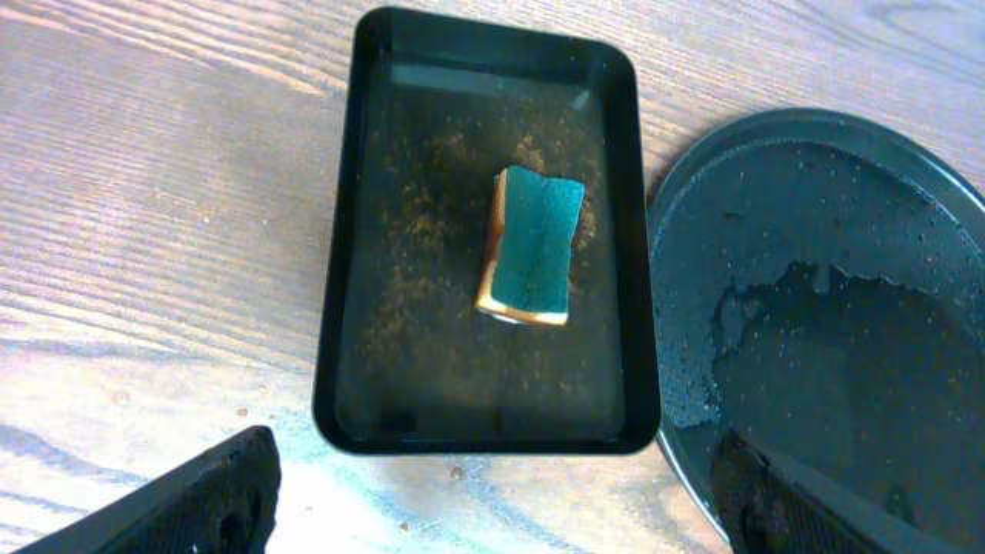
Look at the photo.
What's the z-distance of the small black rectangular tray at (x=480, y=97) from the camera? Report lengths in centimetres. approx. 35.1 cm
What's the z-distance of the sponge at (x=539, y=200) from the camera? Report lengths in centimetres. approx. 30.6 cm
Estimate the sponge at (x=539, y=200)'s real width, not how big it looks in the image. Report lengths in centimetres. approx. 5.0 cm
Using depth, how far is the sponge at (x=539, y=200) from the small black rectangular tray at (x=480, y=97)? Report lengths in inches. approx. 3.9 in
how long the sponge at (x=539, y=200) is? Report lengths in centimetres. approx. 9.1 cm
